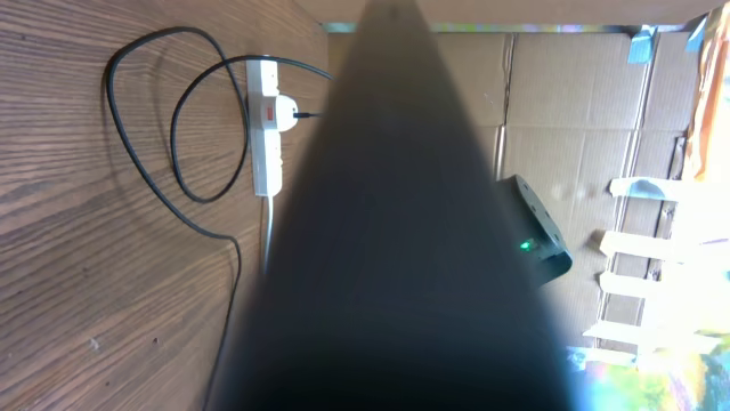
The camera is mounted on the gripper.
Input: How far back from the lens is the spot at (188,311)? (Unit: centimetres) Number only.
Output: 42.2
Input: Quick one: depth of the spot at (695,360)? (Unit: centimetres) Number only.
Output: 97.0
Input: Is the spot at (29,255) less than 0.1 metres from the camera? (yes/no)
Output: No.
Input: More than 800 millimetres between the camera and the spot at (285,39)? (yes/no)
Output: No.
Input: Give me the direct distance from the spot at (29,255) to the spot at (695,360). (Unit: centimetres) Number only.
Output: 136.3
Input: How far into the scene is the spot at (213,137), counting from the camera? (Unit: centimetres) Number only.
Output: 45.2
